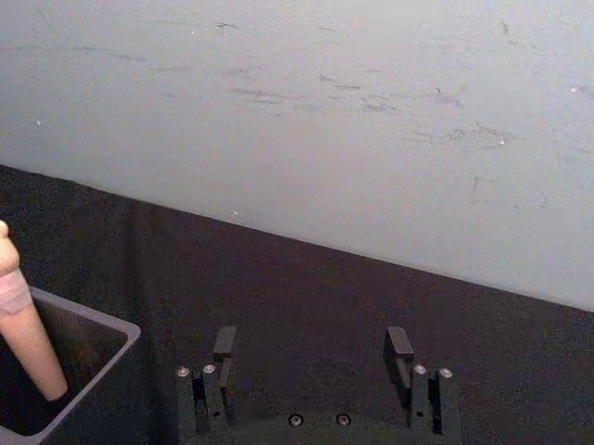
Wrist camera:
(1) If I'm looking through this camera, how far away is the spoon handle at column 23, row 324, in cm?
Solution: Estimated at 14.3 cm.
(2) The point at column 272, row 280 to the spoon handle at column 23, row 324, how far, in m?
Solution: About 0.243 m apart.
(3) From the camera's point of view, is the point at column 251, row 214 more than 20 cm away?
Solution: yes
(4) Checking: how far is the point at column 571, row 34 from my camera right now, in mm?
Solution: About 282 mm.
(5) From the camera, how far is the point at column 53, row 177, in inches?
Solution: I'd say 20.1 in.
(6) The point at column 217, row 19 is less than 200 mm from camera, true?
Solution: no
